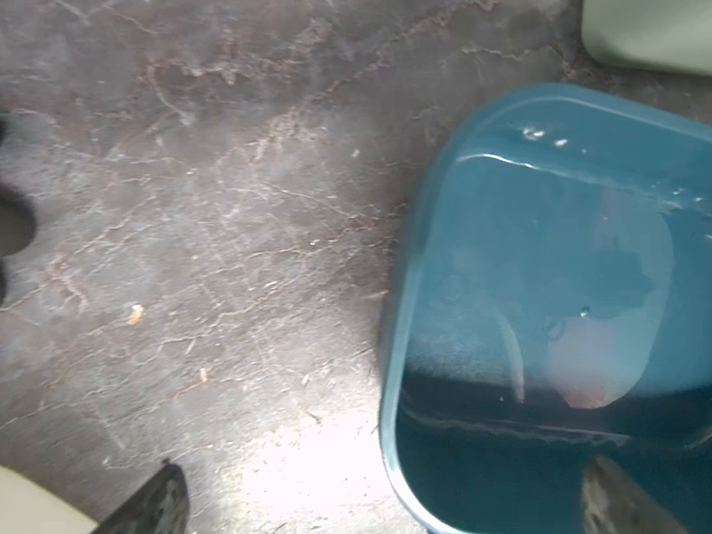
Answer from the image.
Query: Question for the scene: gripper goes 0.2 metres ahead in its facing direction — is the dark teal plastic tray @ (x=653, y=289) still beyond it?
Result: nope
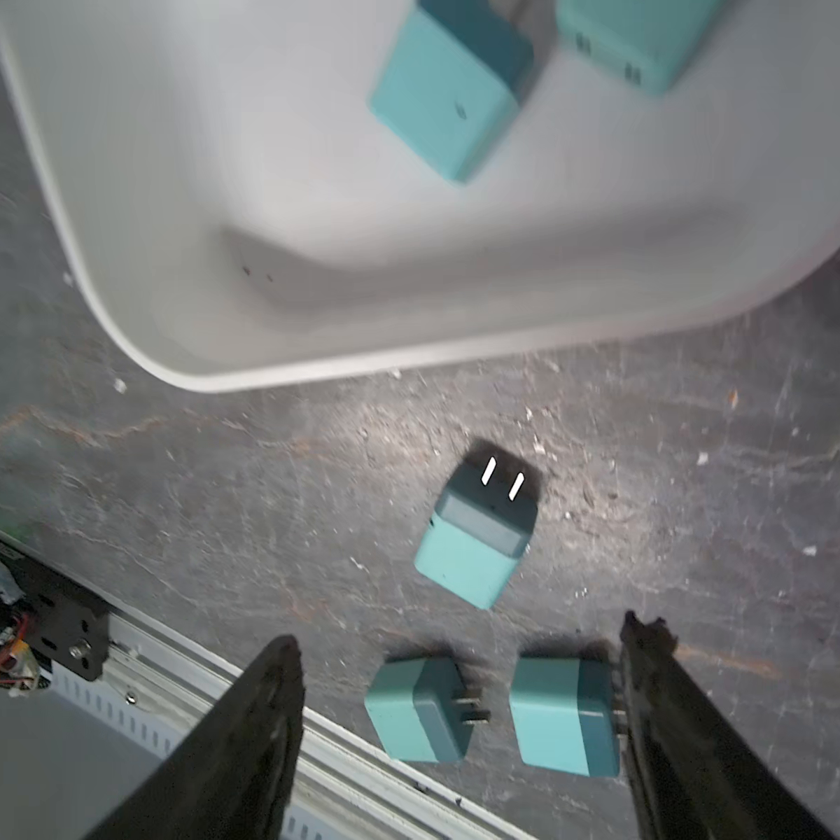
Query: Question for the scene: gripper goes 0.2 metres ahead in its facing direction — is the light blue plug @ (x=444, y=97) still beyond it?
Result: nope
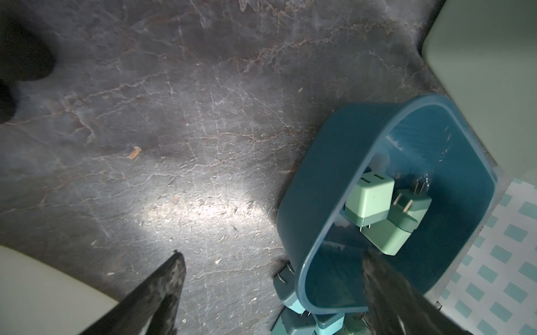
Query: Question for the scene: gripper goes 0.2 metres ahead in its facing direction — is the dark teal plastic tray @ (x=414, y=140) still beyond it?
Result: nope
